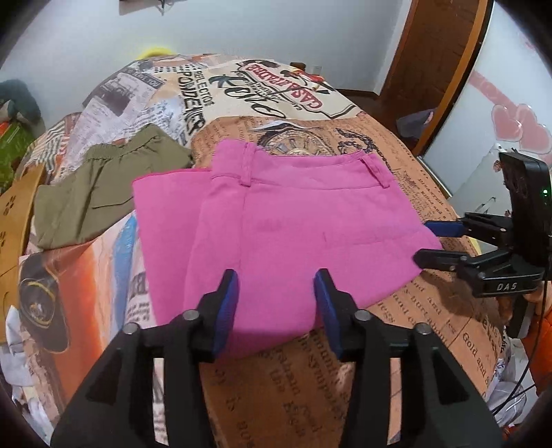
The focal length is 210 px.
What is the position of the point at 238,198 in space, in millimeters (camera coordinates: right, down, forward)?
(-27, -17, 147)

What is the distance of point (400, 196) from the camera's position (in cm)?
19.6

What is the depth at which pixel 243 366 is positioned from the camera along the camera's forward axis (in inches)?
3.98

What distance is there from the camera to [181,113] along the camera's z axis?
1.252 ft

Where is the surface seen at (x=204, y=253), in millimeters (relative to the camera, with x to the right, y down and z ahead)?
(-44, 19, 121)

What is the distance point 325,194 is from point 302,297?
0.307ft

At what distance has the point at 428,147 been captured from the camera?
1.08m

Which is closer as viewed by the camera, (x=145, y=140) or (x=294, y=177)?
(x=294, y=177)

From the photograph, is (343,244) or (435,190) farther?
(435,190)

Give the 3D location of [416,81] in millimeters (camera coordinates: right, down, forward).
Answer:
(1315, -1320, 1330)

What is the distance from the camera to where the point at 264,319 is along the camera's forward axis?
0.11 meters

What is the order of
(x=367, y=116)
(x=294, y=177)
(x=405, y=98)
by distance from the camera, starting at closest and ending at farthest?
1. (x=294, y=177)
2. (x=367, y=116)
3. (x=405, y=98)

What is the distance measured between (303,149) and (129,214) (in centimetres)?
25.9

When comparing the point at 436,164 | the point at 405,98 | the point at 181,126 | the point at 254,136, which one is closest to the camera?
the point at 254,136

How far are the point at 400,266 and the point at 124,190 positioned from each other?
0.37 meters

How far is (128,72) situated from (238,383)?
704 mm

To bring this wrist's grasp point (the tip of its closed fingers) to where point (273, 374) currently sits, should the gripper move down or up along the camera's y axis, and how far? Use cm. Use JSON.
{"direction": "down", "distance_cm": 5.4}

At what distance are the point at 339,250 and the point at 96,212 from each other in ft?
1.09

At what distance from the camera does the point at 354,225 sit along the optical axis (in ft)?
0.53

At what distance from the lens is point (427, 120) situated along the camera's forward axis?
120.7cm

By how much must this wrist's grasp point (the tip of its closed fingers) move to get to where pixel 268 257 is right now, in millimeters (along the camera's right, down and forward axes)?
(-5, -13, -1)

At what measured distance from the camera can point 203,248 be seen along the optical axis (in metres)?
0.12

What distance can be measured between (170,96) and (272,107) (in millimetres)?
259

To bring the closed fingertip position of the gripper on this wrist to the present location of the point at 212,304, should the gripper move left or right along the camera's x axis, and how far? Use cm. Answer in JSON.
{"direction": "left", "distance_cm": 2.7}

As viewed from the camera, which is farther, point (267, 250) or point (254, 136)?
point (254, 136)

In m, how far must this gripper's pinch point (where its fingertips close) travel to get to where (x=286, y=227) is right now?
0.03

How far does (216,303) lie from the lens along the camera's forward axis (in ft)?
0.28
